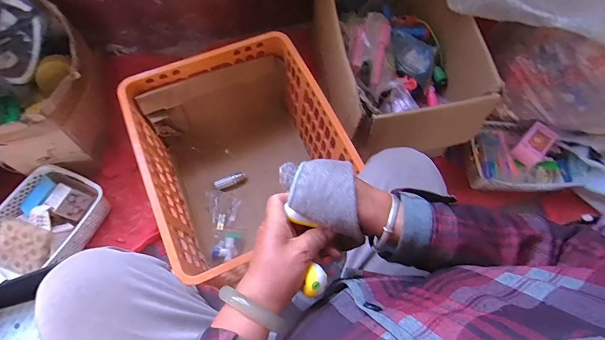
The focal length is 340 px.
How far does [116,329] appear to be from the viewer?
37.2 cm

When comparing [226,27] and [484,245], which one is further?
[226,27]

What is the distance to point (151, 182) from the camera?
2.087 ft

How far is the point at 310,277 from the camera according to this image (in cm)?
32.2

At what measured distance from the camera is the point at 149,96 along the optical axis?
0.766 m

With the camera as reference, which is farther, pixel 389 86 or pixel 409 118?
pixel 389 86

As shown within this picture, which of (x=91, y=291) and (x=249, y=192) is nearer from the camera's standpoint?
(x=91, y=291)

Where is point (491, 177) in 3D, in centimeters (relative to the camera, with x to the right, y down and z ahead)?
(49.2, 1.8, 87.5)

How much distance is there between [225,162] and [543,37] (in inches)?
34.63

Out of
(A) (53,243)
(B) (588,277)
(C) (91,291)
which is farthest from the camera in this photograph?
(A) (53,243)

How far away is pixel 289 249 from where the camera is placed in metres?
0.319

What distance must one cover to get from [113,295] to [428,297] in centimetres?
34.2

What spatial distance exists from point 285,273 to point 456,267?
0.550 feet

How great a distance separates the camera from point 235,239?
0.848 m

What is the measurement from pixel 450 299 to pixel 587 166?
2.860ft

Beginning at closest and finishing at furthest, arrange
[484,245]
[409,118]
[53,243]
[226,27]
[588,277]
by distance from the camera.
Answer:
1. [588,277]
2. [484,245]
3. [409,118]
4. [53,243]
5. [226,27]

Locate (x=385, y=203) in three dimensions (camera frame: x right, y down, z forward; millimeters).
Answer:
(84, 34, 341)

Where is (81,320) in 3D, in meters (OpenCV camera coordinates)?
(-0.239, 0.162, 0.365)

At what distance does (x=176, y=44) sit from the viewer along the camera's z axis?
1.129 metres

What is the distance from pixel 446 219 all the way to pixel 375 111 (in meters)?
0.409

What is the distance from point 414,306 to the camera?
281 millimetres

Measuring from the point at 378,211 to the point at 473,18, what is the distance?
2.349 ft

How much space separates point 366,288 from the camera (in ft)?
1.094
